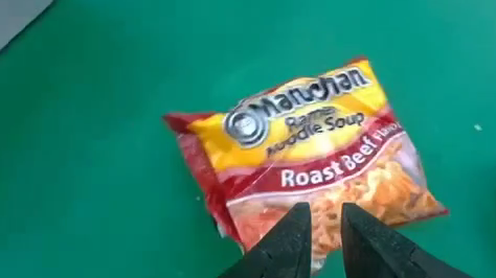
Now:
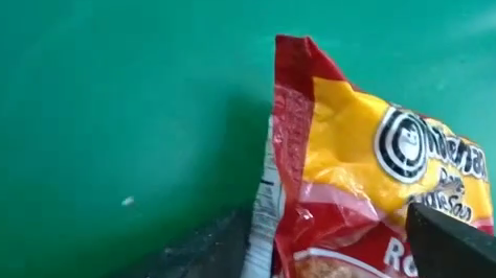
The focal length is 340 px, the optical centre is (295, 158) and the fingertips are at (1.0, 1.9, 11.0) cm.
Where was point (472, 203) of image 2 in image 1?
[358, 108]
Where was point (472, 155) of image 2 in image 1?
[337, 81]
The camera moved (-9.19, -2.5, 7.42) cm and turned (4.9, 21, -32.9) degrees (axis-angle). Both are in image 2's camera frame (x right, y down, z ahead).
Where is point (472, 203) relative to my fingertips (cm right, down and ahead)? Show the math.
In image 1: (358, 108)
Lens distortion: small
With the camera's turn undone = (358, 108) rotated by (-4.9, -21, 32.9) degrees = (247, 143)
Disparity in x = 247 − 472 = -225 px
Pixels from centre = 247 − 295 = -48 px
Depth = (focal length × move right − pixels from centre × move ahead) ÷ disparity = (340 × (-9.19) − (-48) × 7.42) ÷ (-225) = (-3124.6 − (-356.16)) ÷ (-225) = -2768.44 ÷ (-225) = 12.3 cm
Right of the camera = (x − centre x) × depth ÷ focal length = (472 − 295) × 12.3 ÷ 340 = 6.4 cm
Down from the camera = (y − centre y) × depth ÷ focal length = (203 − 158) × 12.3 ÷ 340 = 1.6 cm
Offset = (right, down, depth) − fingertips = (6.4, 1.6, 12.3) − (1.0, 1.9, 11.0) = (5.4, -0.3, 1.3) cm
Between the fingers? no
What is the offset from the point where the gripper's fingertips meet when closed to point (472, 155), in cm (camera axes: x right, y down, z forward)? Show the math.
In image 1: (337, 81)
Lens distortion: small
With the camera's turn undone = (337, 81) rotated by (-4.9, -21, 32.9) degrees = (245, 109)
Disparity in x = 245 − 472 = -227 px
Pixels from centre = 245 − 295 = -50 px
Depth = (focal length × move right − pixels from centre × move ahead) ÷ disparity = (340 × (-9.19) − (-50) × 7.42) ÷ (-227) = (-3124.6 − (-371)) ÷ (-227) = -2753.6 ÷ (-227) = 12.1 cm
Right of the camera = (x − centre x) × depth ÷ focal length = (472 − 295) × 12.1 ÷ 340 = 6.3 cm
Down from the camera = (y − centre y) × depth ÷ focal length = (155 − 158) × 12.1 ÷ 340 = -0.1 cm
Offset = (right, down, depth) − fingertips = (6.3, -0.1, 12.1) − (1.0, 1.9, 11.0) = (5.3, -2.0, 1.1) cm
Between the fingers? no
